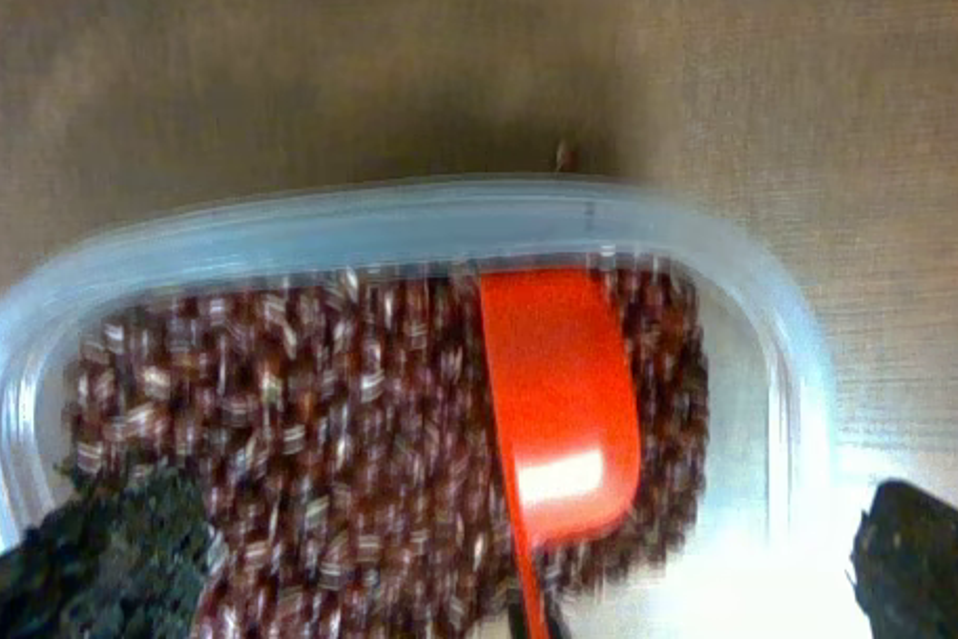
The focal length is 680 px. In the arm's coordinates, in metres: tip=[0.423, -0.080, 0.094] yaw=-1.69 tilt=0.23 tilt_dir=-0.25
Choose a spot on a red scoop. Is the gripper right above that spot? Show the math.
Red scoop: pixel (559, 398)
Going straight down, the gripper lands at: (536, 405)
Offset right in the picture: about 0.004 m
Offset up in the picture: about 0.000 m
Picture right, in the arm's axes = (cos(yaw), sin(yaw)) = (cos(-1.69), sin(-1.69)) = (-0.119, -0.993)
Picture up, in the arm's axes = (-sin(yaw), cos(yaw)) = (0.993, -0.119)
Move = offset right * picture right + offset up * picture up = 0.004 * (-0.119, -0.993) + 0.000 * (0.993, -0.119) = (0.000, -0.004) m
Target = tip + move = (0.423, -0.080) + (0.000, -0.004) = (0.423, -0.084) m
Distance to move = sqrt(0.000^2 + (-0.004)^2) = 0.004 m
Lined up (within 0.02 m)? 0.004 < 0.02, so yes
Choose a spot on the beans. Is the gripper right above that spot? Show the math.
Beans: pixel (297, 431)
Going straight down, the gripper lands at: (536, 405)
Offset right in the picture: about -0.050 m
Offset up in the picture: about -0.011 m
Picture right, in the arm's axes = (cos(yaw), sin(yaw)) = (cos(-1.69), sin(-1.69)) = (-0.119, -0.993)
Picture up, in the arm's axes = (-sin(yaw), cos(yaw)) = (0.993, -0.119)
Move = offset right * picture right + offset up * picture up = -0.050 * (-0.119, -0.993) + (-0.011) * (0.993, -0.119) = (-0.005, 0.051) m
Target = tip + move = (0.423, -0.080) + (-0.005, 0.051) = (0.418, -0.029) m
Distance to move = sqrt((-0.005)^2 + 0.051^2) = 0.051 m
Lined up (within 0.02 m)? 0.051 >= 0.02, so no
